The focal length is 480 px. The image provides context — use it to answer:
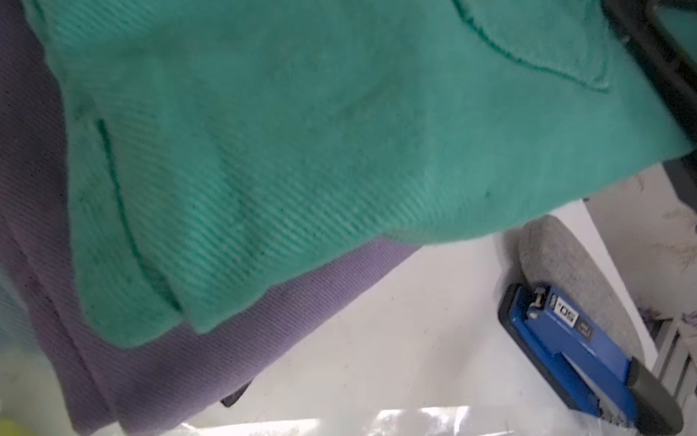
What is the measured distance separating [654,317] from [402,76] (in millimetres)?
560

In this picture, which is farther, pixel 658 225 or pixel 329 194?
pixel 658 225

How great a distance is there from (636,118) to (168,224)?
0.483ft

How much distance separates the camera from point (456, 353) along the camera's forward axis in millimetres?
322

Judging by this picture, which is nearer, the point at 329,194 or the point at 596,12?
the point at 329,194

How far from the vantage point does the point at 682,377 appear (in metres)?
0.513

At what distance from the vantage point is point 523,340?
0.357 meters

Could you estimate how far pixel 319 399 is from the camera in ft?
0.827

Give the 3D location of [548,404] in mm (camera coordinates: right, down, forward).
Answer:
(154, 136, 369)

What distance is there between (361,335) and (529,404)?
0.531 feet

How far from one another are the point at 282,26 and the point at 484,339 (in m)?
0.288

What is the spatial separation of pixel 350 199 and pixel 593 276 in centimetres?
34.4

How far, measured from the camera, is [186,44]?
0.320 ft

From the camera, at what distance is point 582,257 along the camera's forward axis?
1.228ft

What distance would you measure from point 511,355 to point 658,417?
113 mm

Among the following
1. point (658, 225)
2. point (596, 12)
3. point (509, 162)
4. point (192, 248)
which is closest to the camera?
point (192, 248)

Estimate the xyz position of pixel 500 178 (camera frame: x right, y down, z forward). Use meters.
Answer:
(0.035, -0.008, 0.116)

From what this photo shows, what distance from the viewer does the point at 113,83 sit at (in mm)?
90

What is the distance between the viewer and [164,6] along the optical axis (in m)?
0.101

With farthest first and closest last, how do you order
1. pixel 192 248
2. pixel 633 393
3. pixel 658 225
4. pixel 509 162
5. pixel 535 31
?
pixel 658 225, pixel 633 393, pixel 535 31, pixel 509 162, pixel 192 248

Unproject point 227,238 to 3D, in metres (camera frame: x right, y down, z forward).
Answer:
(-0.021, 0.004, 0.083)

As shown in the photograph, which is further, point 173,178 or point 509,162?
point 509,162

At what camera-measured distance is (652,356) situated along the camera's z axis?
48.1 cm
